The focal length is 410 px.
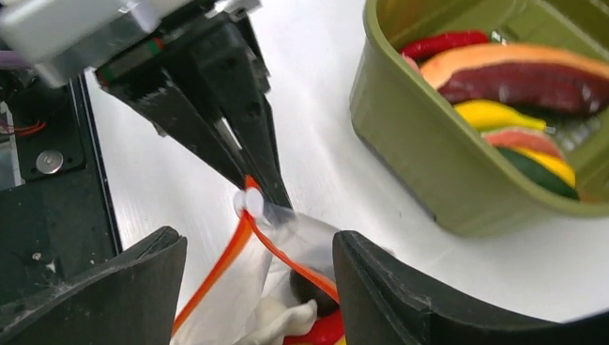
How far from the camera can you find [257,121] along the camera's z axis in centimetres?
20.4

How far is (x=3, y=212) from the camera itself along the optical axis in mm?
404

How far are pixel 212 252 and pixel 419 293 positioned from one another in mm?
362

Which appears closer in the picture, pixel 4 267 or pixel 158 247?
pixel 158 247

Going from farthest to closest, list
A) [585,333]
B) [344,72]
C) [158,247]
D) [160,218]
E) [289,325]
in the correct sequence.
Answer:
[344,72] → [160,218] → [289,325] → [158,247] → [585,333]

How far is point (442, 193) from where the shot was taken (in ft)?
1.338

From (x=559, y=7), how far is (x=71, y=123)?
65.2cm

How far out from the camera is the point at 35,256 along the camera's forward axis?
0.388 meters

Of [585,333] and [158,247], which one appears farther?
[158,247]

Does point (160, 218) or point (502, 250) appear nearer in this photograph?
point (160, 218)

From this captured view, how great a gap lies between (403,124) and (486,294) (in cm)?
20.9

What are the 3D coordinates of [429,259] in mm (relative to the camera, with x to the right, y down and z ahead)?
(134, 95, 452)

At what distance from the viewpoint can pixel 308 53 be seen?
21.44 inches

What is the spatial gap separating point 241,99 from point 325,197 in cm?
28.5

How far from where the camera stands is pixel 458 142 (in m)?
0.341

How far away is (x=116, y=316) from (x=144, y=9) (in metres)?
0.090

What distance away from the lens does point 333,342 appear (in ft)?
1.185

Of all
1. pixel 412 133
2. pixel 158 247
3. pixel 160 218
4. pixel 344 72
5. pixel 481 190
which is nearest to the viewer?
pixel 158 247

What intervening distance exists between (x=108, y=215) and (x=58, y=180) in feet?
0.241

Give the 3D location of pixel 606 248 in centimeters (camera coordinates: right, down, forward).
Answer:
(33.9, 8.6, 48.5)

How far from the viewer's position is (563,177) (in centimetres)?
38.2

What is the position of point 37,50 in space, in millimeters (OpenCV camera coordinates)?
(-78, -36, 111)

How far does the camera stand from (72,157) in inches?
17.13
